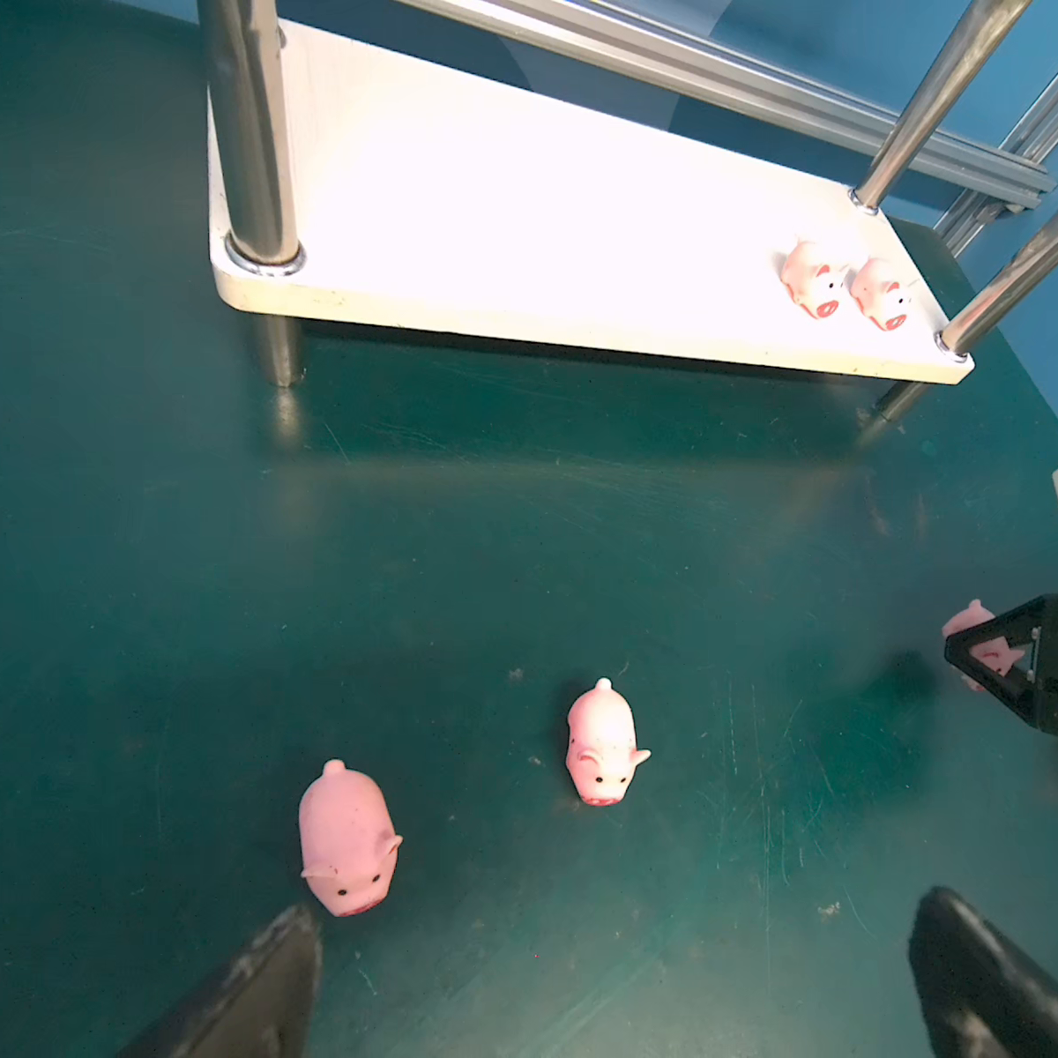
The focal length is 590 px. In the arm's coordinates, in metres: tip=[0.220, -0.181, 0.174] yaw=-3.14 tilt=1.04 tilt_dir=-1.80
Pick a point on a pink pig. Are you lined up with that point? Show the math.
Pink pig: at (350, 843)
Where the gripper would land if lowered vertically: (443, 940)
Error right in the image ~ -0.039 m
Error up in the image ~ 0.027 m
Image right, in the arm's axes = (cos(yaw), sin(yaw)) = (cos(-3.14), sin(-3.14)) = (-1.000, -0.002)
Image up, in the arm's axes = (-sin(yaw), cos(yaw)) = (0.002, -1.000)
Move = error right * image right + error up * image up = -0.039 * (-1.000, -0.002) + 0.027 * (0.002, -1.000) = (0.039, -0.027) m
New position = tip + move = (0.220, -0.181) + (0.039, -0.027) = (0.259, -0.208) m
Distance to move = sqrt(0.039**2 + (-0.027)**2) = 0.047 m
Lined up (within 0.02 m)? 0.047 >= 0.02, so no
